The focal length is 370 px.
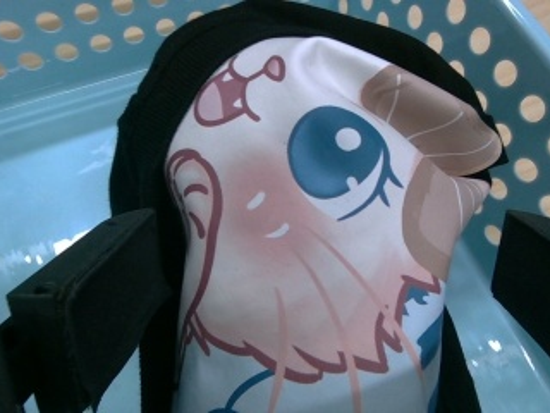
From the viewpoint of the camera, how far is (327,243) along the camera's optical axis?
75 millimetres

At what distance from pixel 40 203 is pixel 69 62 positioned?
0.218 feet

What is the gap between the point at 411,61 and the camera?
10.2 cm

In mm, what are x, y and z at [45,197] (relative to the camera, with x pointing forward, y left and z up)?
(168, 100, 4)

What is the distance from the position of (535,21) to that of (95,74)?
185 millimetres

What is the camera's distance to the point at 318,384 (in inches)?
2.75

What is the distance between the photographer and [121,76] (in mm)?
192

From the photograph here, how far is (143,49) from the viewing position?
0.185m

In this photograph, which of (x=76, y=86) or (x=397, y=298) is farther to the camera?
(x=76, y=86)

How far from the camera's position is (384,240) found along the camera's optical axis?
2.94 inches

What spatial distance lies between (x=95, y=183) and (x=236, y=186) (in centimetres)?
11.6

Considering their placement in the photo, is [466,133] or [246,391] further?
[466,133]

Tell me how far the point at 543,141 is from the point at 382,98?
0.214 ft

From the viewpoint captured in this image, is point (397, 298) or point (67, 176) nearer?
point (397, 298)

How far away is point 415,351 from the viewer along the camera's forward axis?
2.76 inches

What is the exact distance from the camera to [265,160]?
0.081 m

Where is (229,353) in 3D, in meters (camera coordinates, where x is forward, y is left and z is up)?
(0.076, 0.009, -0.030)
